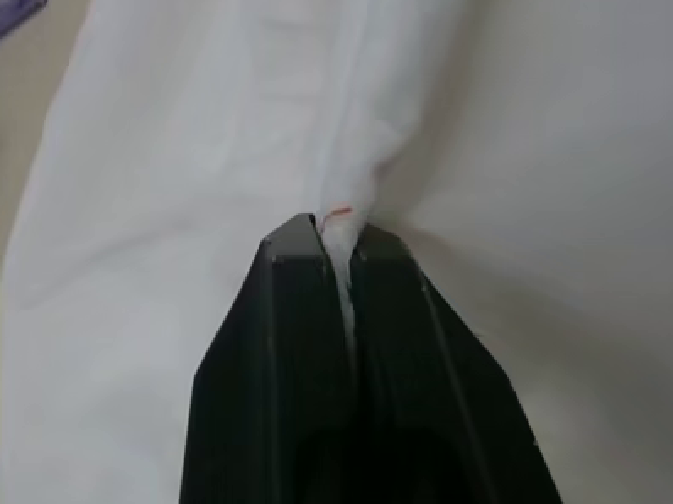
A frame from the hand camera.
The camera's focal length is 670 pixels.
depth to point <445, 342> ... 3 in.
depth to point <381, 352> ... 3 in.
depth to point <359, 303> ... 3 in.
depth to point <151, 43> ... 8 in.
depth to point <293, 301> ... 3 in.
est. distance point <151, 43> to point <445, 342> ... 7 in.
